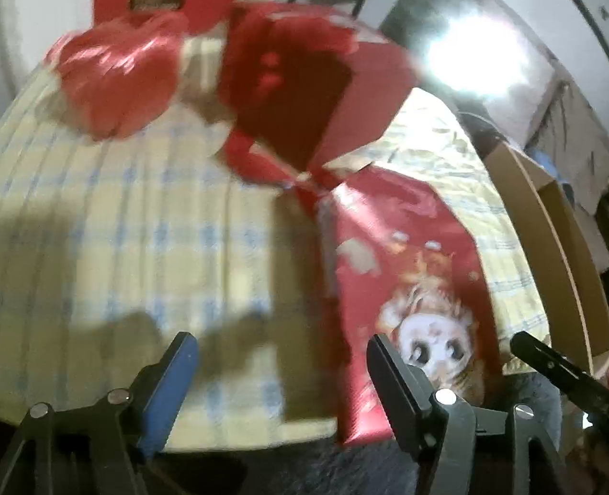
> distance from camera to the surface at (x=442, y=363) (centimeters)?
Roughly 15.7 cm from the viewpoint.
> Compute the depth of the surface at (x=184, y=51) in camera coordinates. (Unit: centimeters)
That's 27.0 cm.
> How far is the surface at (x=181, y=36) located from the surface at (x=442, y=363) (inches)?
Around 11.4 in.
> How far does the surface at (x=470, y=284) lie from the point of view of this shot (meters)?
Around 0.198 m.
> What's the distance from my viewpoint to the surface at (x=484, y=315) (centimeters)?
Estimated at 18.9 cm.
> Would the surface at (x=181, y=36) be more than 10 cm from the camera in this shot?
yes
